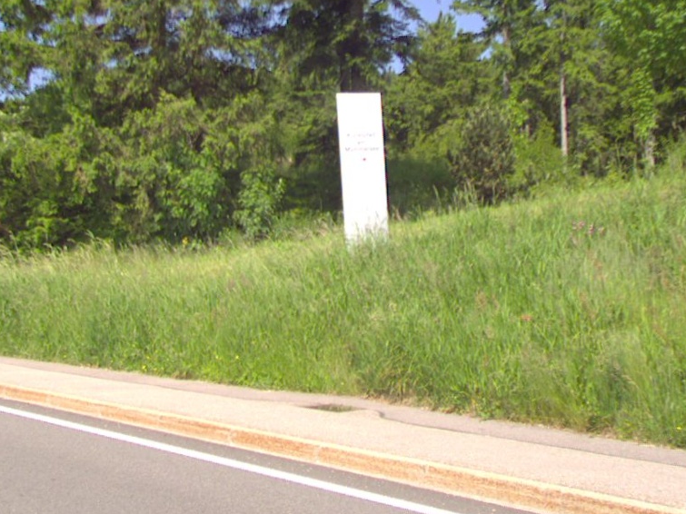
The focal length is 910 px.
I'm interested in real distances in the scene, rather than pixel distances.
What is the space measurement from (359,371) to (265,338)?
1636 mm

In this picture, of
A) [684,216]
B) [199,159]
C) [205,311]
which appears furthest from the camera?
[199,159]

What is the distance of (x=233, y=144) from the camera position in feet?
77.5

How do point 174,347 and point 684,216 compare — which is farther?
point 174,347

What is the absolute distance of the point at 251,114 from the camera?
1011 inches

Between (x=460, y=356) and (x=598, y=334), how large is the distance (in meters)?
1.40

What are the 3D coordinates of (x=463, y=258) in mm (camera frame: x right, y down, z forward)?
(1371, 12, 10708)

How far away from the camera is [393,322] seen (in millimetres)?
9987

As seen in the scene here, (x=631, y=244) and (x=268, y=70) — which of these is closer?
(x=631, y=244)

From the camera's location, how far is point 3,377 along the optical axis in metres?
11.0

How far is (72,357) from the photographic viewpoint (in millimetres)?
13677

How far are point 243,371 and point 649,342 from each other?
196 inches

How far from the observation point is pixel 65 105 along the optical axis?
2596cm

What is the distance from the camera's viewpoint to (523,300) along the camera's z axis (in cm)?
962

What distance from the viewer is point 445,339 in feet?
31.0

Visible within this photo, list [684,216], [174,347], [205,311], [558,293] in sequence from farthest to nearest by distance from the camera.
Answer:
[205,311]
[174,347]
[684,216]
[558,293]

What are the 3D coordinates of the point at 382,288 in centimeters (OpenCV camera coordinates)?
(43, 35, 1058)

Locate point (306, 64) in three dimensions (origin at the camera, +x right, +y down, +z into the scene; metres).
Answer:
(-1.09, -5.48, 26.49)

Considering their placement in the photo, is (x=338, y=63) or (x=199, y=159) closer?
(x=199, y=159)

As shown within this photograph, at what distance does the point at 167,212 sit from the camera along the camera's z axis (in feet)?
88.6

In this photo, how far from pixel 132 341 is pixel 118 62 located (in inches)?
535

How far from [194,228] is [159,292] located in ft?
34.3

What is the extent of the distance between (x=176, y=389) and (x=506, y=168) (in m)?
16.9
